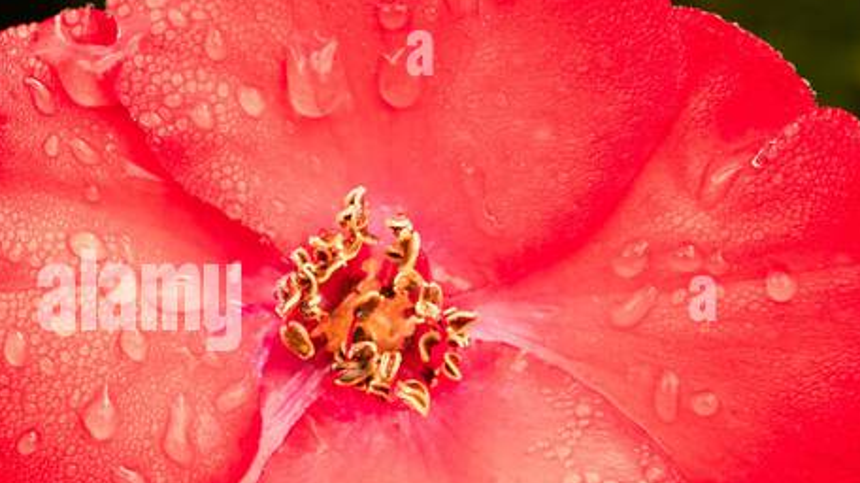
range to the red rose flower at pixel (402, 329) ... 17.5 cm.
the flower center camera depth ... 17.6 cm.
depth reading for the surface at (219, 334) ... 17.0 cm.
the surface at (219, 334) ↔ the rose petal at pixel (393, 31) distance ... 2.2 cm.
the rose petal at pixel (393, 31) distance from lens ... 16.9 cm.
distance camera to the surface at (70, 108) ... 16.8 cm.
